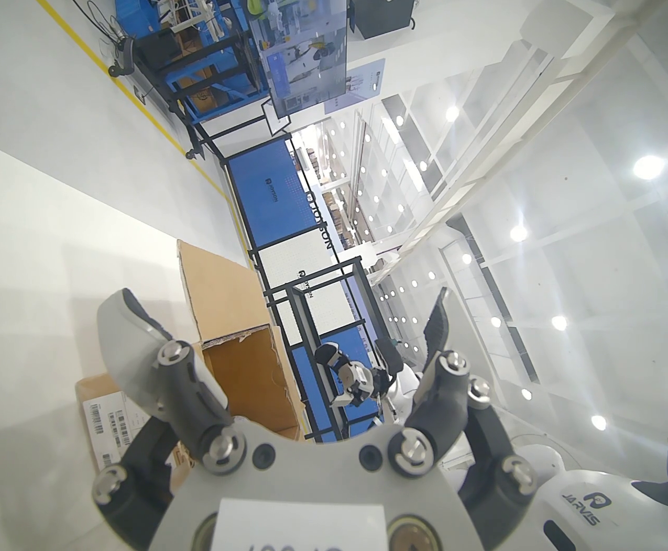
Question: Where in the image can you see any box? Not visible? Then just say n/a.
Answer: (223, 308)

Question: Please report the distance between the lens and the point at (452, 81). (Unit: metres) Round it. Answer in a sentence.
Answer: The point at (452, 81) lies at roughly 4.1 meters from the camera.

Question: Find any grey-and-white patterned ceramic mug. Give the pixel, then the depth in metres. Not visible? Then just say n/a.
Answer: n/a

Question: Is the point at (469, 222) farther from the camera than the point at (545, 310), or is it the other way around? Answer in a sentence.
Answer: In terms of distance to the camera, between the point at (469, 222) and the point at (545, 310) the larger belongs to the point at (469, 222).

